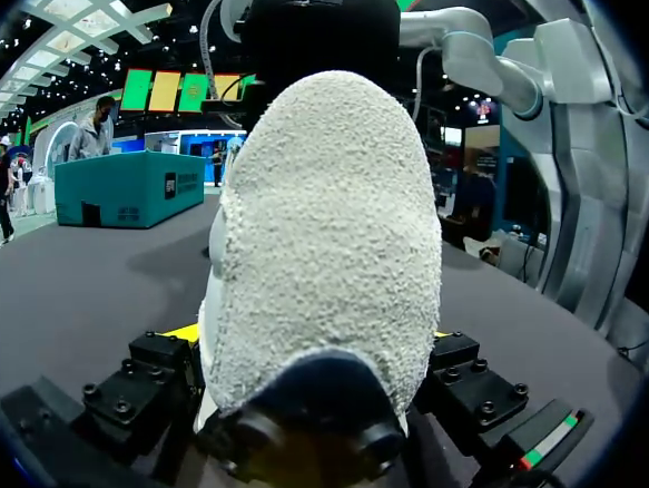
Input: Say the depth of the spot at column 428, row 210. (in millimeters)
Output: 61 mm
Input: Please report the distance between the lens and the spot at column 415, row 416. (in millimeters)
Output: 87 mm
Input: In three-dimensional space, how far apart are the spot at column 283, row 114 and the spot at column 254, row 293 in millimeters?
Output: 48 mm
